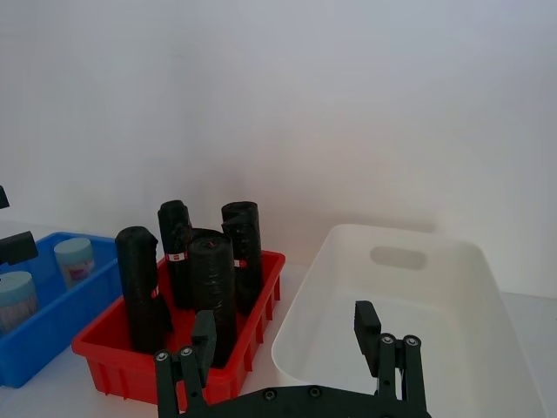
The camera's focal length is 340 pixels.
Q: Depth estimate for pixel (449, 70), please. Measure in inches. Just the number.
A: 17.8
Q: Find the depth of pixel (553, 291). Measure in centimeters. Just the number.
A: 51.7
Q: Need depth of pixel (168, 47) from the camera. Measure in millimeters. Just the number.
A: 548
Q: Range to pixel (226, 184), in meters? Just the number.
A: 0.612
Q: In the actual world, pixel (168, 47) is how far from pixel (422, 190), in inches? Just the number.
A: 18.1
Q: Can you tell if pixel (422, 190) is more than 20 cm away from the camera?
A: yes
